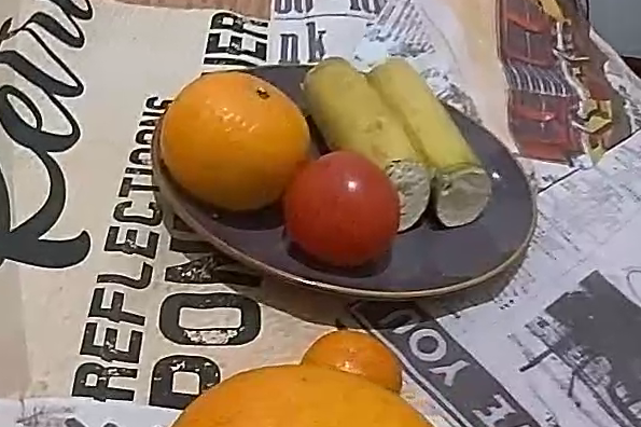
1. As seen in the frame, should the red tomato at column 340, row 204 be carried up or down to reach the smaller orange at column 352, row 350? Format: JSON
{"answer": "down"}
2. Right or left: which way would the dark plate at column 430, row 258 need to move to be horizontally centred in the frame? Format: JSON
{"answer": "left"}
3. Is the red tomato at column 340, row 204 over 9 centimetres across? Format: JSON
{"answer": false}
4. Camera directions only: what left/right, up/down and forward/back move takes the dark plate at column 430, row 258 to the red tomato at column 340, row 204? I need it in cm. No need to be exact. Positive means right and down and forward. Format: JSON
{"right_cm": -4, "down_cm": -2, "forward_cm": -4}
